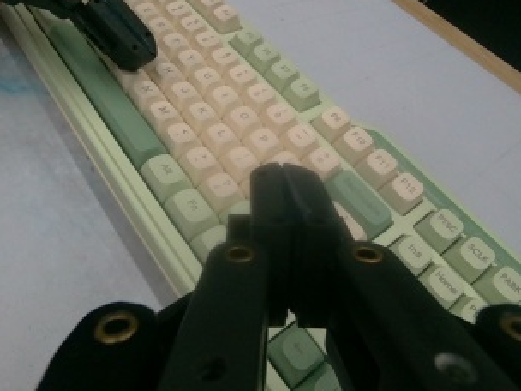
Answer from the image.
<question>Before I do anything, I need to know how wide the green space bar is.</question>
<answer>1.7 cm or so.</answer>
